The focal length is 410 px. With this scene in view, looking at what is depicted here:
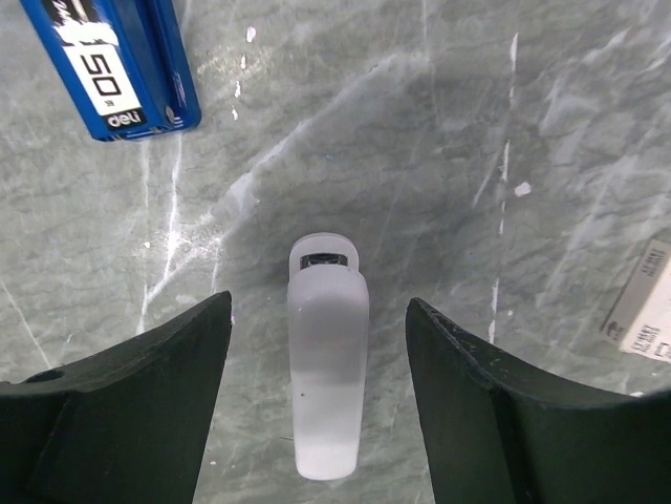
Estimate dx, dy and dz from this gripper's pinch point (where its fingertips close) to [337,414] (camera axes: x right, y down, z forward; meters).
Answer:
(0.007, 0.044, 0.010)

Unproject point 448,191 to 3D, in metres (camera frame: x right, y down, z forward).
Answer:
(0.049, -0.027, 0.176)

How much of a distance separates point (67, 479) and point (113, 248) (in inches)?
5.12

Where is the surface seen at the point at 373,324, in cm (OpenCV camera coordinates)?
(1.9, 3.4, 19.7)

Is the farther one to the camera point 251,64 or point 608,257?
point 608,257

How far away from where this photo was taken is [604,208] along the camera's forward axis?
0.18 metres

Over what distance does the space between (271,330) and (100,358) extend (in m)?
0.11

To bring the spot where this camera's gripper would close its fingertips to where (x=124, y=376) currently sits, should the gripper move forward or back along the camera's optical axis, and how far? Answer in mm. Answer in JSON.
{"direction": "back", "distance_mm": 74}

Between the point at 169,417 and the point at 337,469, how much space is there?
0.11 metres

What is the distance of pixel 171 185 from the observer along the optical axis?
0.550 ft

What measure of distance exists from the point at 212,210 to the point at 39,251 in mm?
77

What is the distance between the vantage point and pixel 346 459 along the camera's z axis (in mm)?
174

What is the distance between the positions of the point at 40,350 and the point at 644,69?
29.0 centimetres

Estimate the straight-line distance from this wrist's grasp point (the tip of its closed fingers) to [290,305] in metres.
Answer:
0.01

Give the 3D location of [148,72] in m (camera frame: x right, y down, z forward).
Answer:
(-0.058, -0.057, 0.127)

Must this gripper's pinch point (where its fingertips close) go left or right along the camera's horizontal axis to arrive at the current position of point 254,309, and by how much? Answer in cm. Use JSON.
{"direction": "left", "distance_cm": 3.1}

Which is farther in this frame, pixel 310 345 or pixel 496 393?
pixel 310 345

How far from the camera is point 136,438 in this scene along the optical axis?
79 mm

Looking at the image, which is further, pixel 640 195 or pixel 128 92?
pixel 640 195

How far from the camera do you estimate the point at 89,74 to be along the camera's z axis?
0.12 meters

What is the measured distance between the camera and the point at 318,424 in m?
0.16

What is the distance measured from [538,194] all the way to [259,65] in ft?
0.42

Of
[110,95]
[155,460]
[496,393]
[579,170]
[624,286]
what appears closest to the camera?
[496,393]

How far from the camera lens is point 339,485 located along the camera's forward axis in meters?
0.23

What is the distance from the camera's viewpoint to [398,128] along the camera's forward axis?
0.17m

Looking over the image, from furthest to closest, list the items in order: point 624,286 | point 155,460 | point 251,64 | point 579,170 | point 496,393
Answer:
point 624,286 > point 579,170 > point 251,64 > point 155,460 > point 496,393

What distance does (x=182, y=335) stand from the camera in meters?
0.10
